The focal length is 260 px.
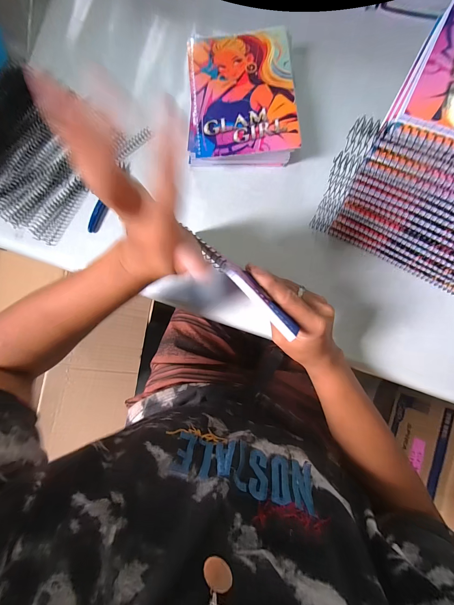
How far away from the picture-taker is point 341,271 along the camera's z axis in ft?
1.201

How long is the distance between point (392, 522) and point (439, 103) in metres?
0.373

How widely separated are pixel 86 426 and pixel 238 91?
63.4cm

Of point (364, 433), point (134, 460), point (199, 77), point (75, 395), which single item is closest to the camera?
point (134, 460)

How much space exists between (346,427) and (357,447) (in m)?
0.022

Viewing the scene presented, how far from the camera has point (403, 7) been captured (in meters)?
0.416

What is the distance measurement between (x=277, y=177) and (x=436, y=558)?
0.452 m

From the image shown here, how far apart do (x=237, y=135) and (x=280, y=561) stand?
0.449 metres

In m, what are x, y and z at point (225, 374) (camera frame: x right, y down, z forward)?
(-0.003, 0.127, 0.458)

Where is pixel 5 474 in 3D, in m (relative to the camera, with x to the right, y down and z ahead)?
(-0.154, 0.120, 0.182)

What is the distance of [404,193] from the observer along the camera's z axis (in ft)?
0.903

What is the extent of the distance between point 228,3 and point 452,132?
1.627ft

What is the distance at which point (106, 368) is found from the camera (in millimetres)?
542

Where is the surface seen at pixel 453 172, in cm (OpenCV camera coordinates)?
(20.0, -11.5, 23.1)

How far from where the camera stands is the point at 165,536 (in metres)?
0.161

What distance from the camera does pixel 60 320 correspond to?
0.243m

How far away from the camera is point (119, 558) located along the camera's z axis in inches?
5.71

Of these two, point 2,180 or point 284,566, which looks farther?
point 2,180

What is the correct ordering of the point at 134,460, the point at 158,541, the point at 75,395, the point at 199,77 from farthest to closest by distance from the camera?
the point at 75,395
the point at 199,77
the point at 134,460
the point at 158,541

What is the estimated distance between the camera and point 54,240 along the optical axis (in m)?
0.410

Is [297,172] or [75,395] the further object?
[75,395]

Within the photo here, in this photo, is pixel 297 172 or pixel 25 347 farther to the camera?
pixel 297 172

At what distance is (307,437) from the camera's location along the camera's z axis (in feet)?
1.284
